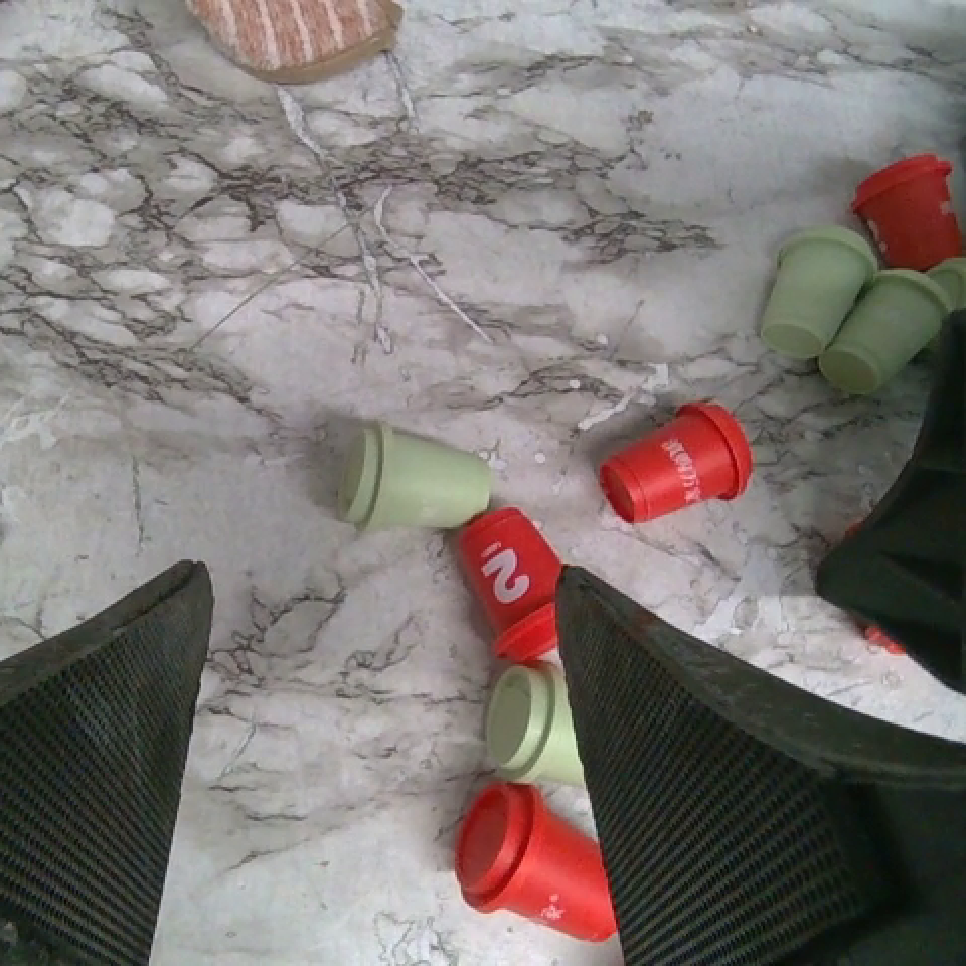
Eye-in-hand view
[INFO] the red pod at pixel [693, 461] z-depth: 258 mm.
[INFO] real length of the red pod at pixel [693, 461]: 48 mm.
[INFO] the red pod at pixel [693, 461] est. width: 27 mm.
